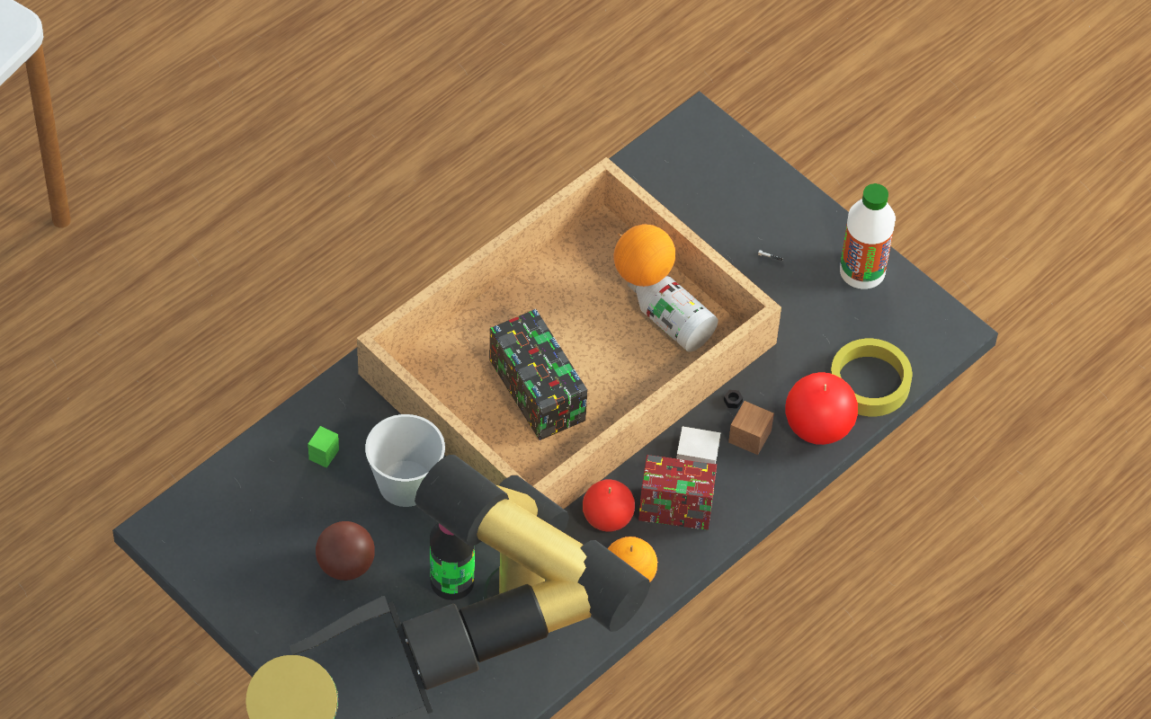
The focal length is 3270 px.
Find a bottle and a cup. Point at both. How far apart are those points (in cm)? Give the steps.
Bottle: pixel (676, 313), depth ≈ 386.9 cm
Cup: pixel (403, 456), depth ≈ 379.3 cm
Gap in the image plane ≈ 36.0 cm
Depth gap = 386.9 - 379.3 = 7.6 cm
Distance = sqrt(gap in the image plane^2 + depth gap^2) = sqrt(36.0^2 + 7.6^2) = 36.8 cm
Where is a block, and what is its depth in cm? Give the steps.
Position in the image: (751, 428)
Opposite edges: (742, 448), (759, 407)
Size in pixels = sqrt((759 - 742)^2 + (448 - 407)^2) = 44 px
Actual size ≈ 5.2 cm
Depth = focal length * actual size / size in pixels = 3270 * 5.2 / 44 = 386.5 cm
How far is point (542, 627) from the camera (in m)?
3.33
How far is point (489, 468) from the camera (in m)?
3.73
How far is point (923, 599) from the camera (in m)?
4.72
